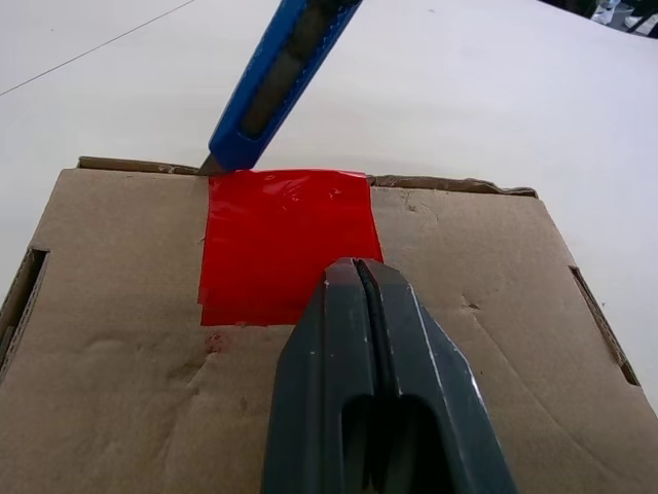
The red tape is the destination. Which way should the box near [119, 401] be pushed: left or right?
(a) left
(b) right
Answer: (b)
To bring the red tape over to the box near [119, 401], does the robot need to move it down or up in the image?
(a) down
(b) up
Answer: (a)
What should the robot do to move the blue cutter near [304, 28] to where the red tape near [280, 225] is? Give the distances along the camera's left/right, up/down and forward/back.
(a) 8 millimetres to the left, 44 millimetres up, 17 millimetres forward
(b) 8 millimetres to the left, 44 millimetres down, 17 millimetres forward
Answer: (b)
